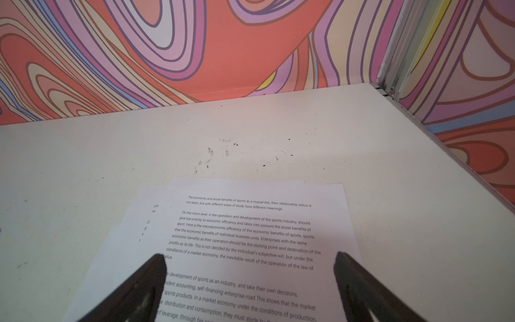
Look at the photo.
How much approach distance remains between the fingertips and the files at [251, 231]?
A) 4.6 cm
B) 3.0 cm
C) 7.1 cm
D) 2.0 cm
C)

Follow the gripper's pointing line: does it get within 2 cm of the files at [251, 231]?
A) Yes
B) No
B)

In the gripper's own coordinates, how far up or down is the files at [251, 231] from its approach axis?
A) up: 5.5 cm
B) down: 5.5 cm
B)

